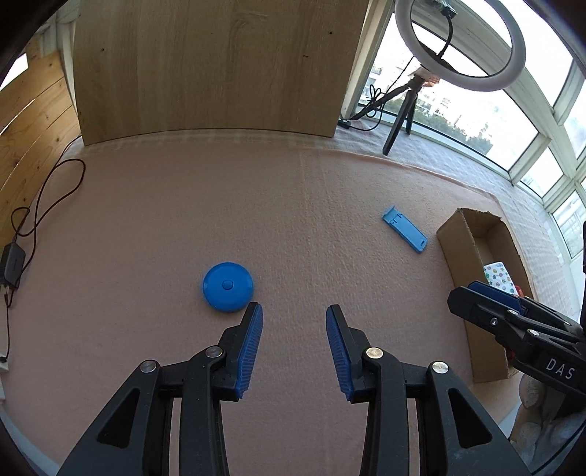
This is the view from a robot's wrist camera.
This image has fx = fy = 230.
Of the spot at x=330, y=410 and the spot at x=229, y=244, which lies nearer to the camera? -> spot at x=330, y=410
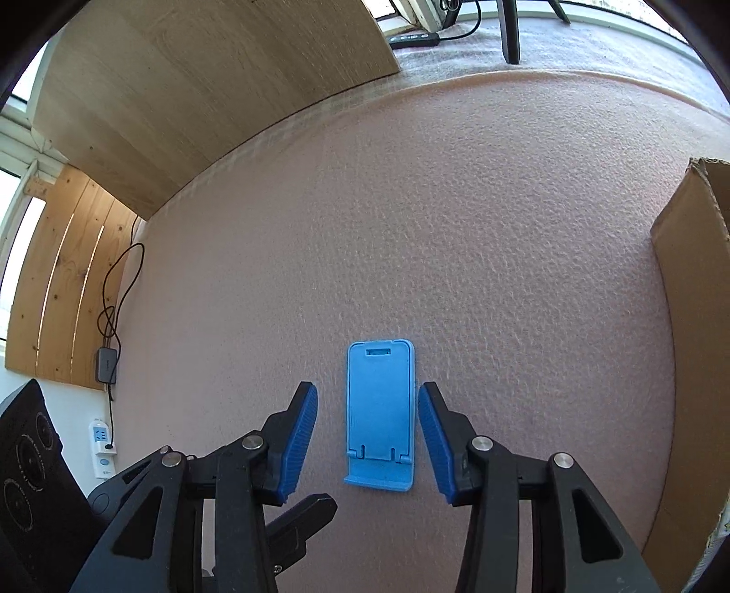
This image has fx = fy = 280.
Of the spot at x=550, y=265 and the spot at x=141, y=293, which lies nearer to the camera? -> spot at x=550, y=265
